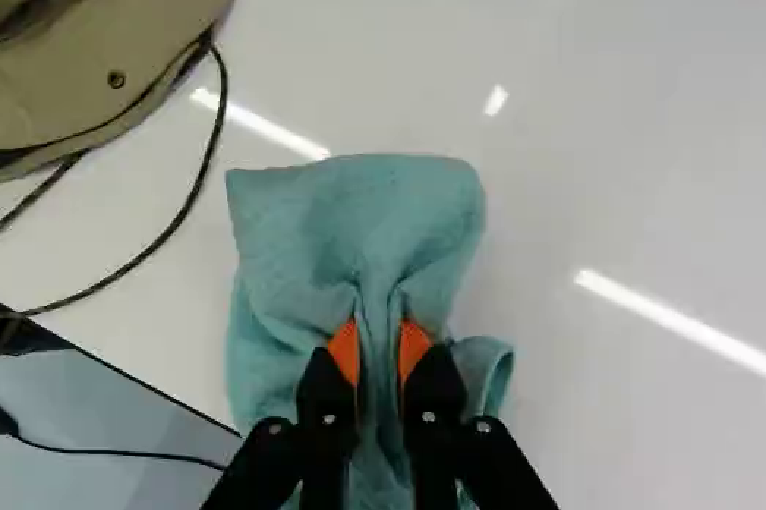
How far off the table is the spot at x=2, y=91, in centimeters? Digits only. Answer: 2.7
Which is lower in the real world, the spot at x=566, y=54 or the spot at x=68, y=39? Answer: spot at x=566, y=54
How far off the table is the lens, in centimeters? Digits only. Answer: 21.5
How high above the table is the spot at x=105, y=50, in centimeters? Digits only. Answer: 1.8
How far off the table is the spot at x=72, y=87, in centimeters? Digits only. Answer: 1.7
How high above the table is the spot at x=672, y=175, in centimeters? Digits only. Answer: 0.0
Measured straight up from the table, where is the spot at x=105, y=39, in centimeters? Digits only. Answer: 1.9
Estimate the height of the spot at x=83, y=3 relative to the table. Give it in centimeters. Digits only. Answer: 2.5
